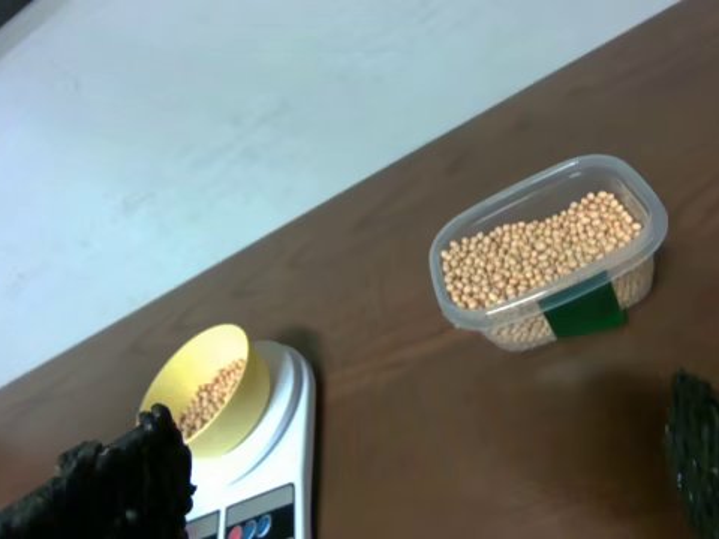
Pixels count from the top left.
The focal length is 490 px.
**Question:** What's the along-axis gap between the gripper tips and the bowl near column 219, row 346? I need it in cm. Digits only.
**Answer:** 30.9

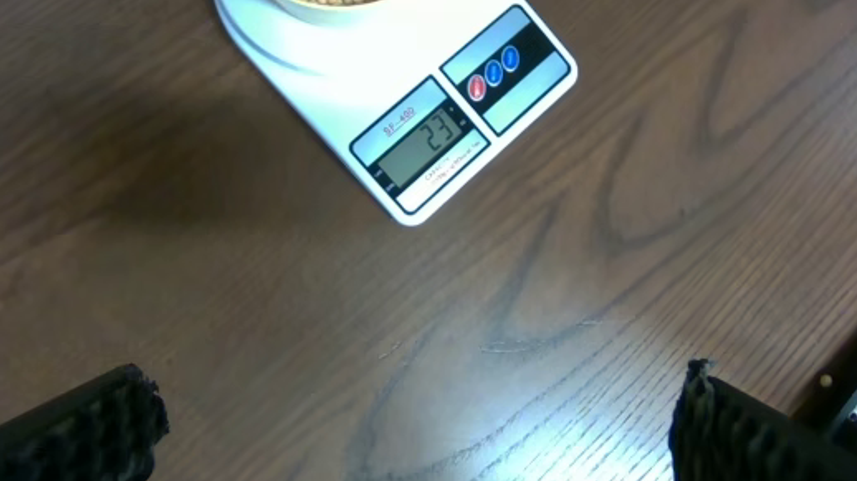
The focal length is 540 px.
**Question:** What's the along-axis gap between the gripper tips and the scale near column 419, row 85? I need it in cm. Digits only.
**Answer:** 25.2

